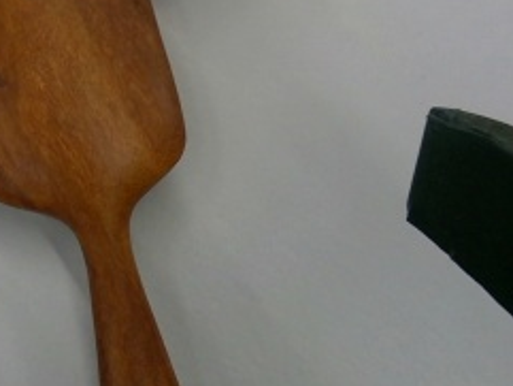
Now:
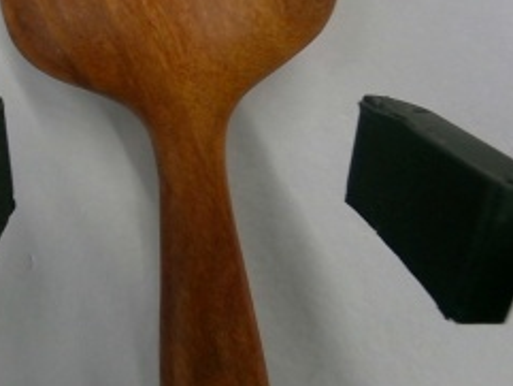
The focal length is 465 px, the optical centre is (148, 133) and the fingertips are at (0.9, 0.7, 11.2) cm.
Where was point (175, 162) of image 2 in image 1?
[95, 251]
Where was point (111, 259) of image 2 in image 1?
[57, 349]
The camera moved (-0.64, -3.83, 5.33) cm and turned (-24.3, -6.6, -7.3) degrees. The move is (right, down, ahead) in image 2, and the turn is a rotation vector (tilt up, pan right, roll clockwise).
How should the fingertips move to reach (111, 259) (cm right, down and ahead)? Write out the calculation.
Same point in image 1: (57, 349)
Lens distortion: small
Without the rotation = (57, 349) rotated by (24.3, 6.6, 7.3) degrees = (106, 128)
Parallax in y = 128 − 259 = -131 px
Pixels from centre = 128 − 133 = -5 px
Depth = (focal length × move down − pixels from centre × move ahead) ÷ parallax = (465 × (-3.83) − (-5) × 5.33) ÷ (-131) = (-1780.95 − (-26.65)) ÷ (-131) = -1754.3 ÷ (-131) = 13.4 cm
Right of the camera = (x − centre x) × depth ÷ focal length = (111 − 148) × 13.4 ÷ 465 = -1.1 cm
Down from the camera = (y − centre y) × depth ÷ focal length = (259 − 133) × 13.4 ÷ 465 = 3.6 cm
Offset = (right, down, depth) − fingertips = (-1.1, 3.6, 13.4) − (0.9, 0.7, 11.2) = (-2.0, 2.9, 2.2) cm
If I closed now, would that point be between the fingertips? no
